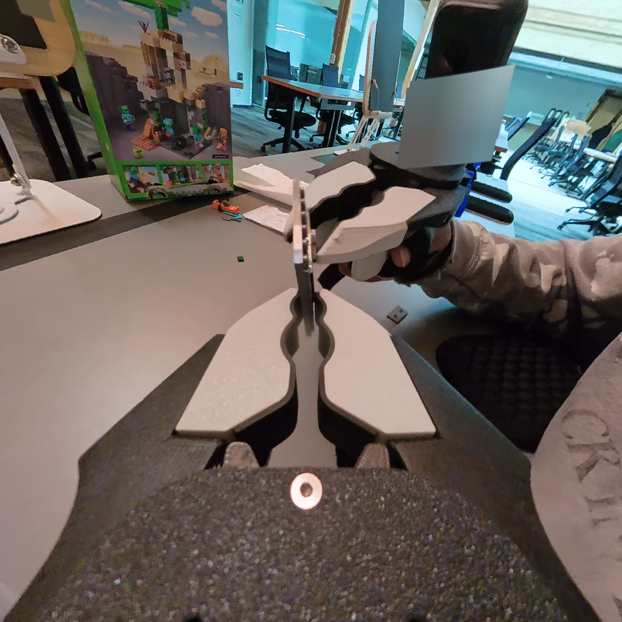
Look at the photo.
Looking through the camera, pixel (541, 295) is about 0.304 metres away.
Along the camera's viewing axis, pixel (409, 293) is 0.390 metres out.
The distance between the lens and pixel (359, 115) is 4.390 metres.
